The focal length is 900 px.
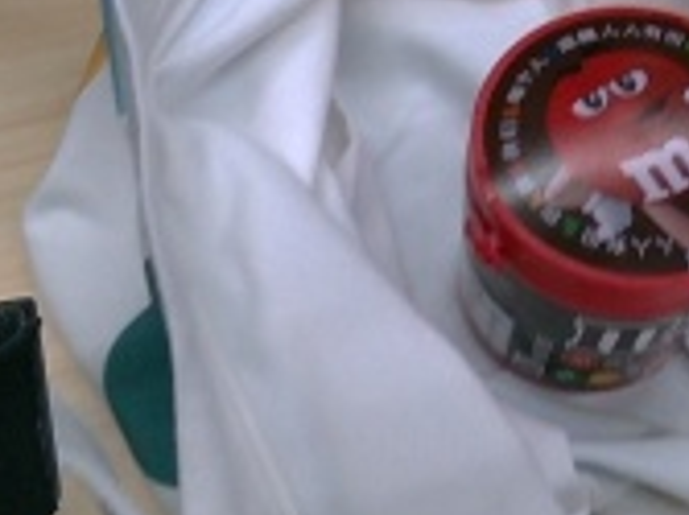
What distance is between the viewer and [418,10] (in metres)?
0.27

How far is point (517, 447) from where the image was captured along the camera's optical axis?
0.17m

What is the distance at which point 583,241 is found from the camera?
6.52 inches

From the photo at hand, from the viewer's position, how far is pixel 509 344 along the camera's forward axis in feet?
0.65

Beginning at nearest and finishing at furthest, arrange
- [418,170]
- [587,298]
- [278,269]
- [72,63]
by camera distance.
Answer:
[587,298] < [278,269] < [418,170] < [72,63]

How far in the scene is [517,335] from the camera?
192 millimetres

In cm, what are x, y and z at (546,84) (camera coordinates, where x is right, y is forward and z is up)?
(4.1, 18.0, 3.5)

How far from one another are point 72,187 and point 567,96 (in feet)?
0.47

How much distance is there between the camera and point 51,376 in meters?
0.25

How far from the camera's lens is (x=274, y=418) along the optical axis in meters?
0.17

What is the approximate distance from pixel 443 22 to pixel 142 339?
128mm

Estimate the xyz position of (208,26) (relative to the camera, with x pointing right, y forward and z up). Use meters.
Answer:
(-0.031, 0.217, 0.053)

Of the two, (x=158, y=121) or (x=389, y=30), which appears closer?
(x=158, y=121)

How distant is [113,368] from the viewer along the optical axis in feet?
0.76

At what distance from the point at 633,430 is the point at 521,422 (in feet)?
0.18

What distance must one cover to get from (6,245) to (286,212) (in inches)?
4.13

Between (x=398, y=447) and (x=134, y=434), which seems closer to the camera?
(x=398, y=447)

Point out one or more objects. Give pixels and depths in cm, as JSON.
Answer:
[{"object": "white cloth bag", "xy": [377, 455], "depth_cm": 16.7}, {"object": "round candy jar", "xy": [625, 195], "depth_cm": 16.7}]
